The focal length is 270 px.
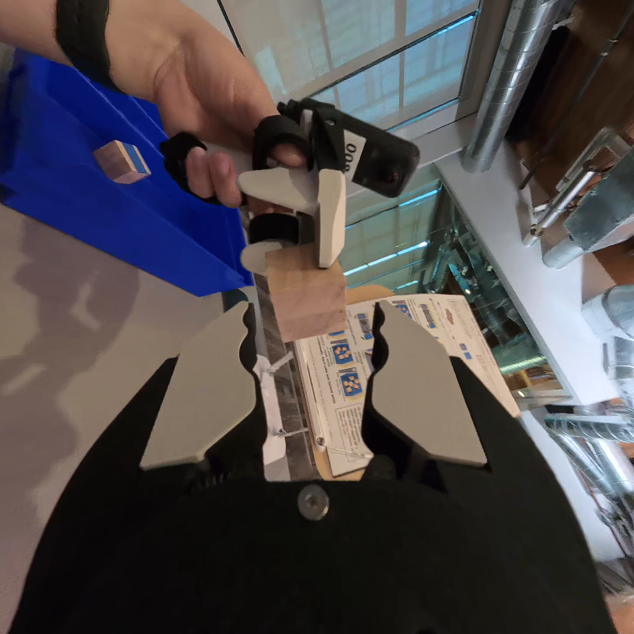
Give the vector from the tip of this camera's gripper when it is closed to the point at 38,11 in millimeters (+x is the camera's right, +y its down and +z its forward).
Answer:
(-156, -166, 4)

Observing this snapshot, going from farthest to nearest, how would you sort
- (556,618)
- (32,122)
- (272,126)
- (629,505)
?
(629,505) > (32,122) > (272,126) > (556,618)

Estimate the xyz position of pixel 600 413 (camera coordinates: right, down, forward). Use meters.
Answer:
(2.470, 0.838, 2.315)

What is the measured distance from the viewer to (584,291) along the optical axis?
240.6cm

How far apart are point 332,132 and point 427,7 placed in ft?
11.14

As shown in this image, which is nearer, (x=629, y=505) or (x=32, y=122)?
(x=32, y=122)

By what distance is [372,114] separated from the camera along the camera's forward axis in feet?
9.72

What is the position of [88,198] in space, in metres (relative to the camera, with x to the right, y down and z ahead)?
(-0.209, -0.108, 0.243)

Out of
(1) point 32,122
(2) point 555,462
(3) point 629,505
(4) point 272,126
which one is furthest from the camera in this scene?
(2) point 555,462

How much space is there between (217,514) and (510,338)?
15.545 feet

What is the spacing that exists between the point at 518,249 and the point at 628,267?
0.85m

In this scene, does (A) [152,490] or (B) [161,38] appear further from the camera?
(B) [161,38]

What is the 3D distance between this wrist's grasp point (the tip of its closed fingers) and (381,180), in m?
0.16

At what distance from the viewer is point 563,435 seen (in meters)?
2.69

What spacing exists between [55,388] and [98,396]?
0.124 feet

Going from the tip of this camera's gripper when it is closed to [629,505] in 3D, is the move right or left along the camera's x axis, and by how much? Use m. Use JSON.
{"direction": "right", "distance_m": 2.869}

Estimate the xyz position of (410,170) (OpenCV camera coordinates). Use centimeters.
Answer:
(8.0, -12.5, 22.7)

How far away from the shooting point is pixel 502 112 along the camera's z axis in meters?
2.41

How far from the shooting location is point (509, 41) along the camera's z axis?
1.99m

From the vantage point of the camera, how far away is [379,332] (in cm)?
10.4

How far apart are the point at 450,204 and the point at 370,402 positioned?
486.0 cm

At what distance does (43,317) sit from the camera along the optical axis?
23.8 centimetres

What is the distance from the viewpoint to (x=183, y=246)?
33.0 centimetres

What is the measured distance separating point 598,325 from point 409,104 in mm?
2877

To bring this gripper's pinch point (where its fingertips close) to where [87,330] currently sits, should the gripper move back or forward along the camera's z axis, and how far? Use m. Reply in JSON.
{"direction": "forward", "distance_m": 0.126}

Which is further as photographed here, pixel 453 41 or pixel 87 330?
pixel 453 41

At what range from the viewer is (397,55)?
8.222ft
